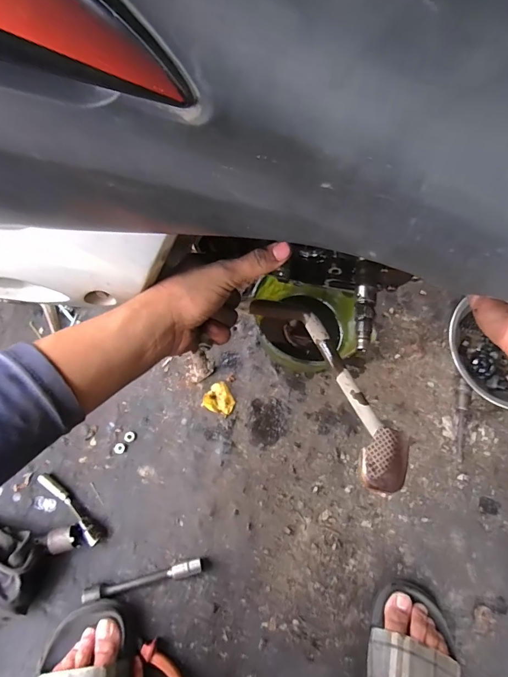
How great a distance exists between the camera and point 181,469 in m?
0.562

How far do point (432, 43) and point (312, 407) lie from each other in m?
0.523

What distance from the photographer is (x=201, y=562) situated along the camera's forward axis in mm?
514

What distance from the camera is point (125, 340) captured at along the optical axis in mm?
270

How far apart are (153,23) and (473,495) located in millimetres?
672

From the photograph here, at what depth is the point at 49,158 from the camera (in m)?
0.156

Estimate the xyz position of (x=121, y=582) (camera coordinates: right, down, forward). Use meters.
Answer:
(-0.179, 0.331, 0.508)

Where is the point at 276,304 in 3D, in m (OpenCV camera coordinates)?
(0.027, -0.041, 0.460)

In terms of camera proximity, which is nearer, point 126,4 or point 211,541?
point 126,4

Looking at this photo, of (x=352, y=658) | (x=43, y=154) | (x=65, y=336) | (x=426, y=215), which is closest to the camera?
(x=43, y=154)

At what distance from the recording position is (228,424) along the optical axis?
59.5cm

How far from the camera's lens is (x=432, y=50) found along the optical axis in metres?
0.138

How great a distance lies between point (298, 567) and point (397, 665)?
15.2cm

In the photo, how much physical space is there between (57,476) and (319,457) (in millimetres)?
390

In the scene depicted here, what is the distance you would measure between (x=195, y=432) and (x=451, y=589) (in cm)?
43.0

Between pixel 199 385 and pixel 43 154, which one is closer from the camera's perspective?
pixel 43 154

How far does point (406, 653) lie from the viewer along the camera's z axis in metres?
0.462

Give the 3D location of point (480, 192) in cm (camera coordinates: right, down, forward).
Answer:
(10.3, -6.6, 17.3)

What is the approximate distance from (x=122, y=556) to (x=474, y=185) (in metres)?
0.591

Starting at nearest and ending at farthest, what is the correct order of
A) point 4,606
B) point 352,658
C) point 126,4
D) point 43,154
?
point 126,4, point 43,154, point 4,606, point 352,658

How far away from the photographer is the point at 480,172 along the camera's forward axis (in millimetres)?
166

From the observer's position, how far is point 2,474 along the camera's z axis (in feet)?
0.789

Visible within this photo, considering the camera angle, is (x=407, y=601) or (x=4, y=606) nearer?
(x=4, y=606)
